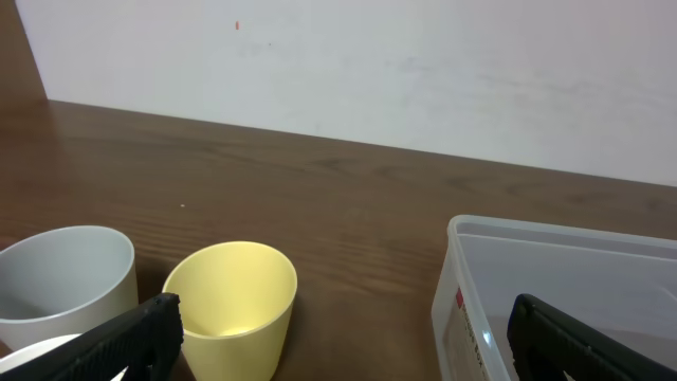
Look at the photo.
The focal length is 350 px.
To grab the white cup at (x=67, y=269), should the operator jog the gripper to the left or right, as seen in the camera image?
left
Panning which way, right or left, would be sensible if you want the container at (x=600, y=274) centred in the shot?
right
